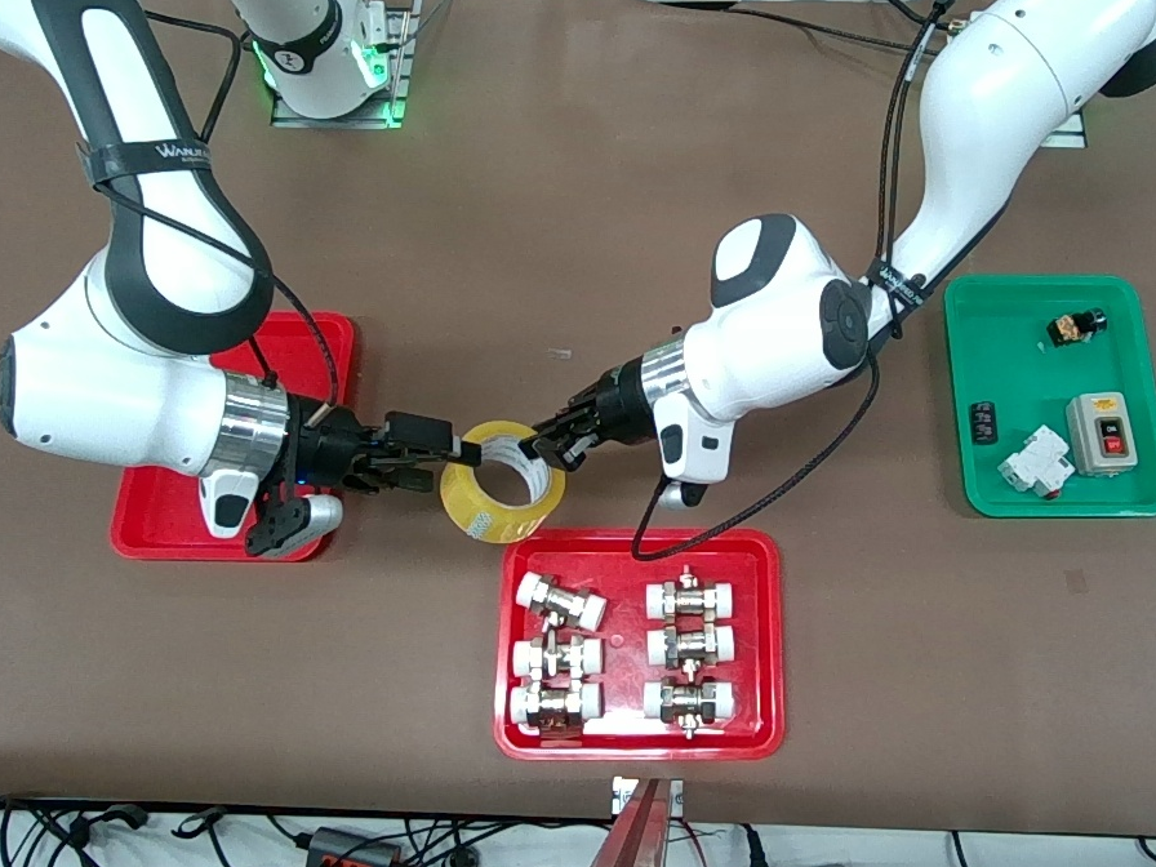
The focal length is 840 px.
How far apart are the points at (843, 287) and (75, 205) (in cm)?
117.4
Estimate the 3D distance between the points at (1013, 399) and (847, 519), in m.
0.282
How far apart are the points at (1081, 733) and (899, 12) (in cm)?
107.5
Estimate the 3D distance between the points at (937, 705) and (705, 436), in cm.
52.9
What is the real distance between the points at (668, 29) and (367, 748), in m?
1.104
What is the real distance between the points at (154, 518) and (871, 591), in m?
0.911
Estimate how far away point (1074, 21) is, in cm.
62.0
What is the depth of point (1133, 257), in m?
1.191
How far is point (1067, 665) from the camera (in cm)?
101.4
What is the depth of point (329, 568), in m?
1.053
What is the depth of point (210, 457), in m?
0.642
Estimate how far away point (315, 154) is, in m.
1.255
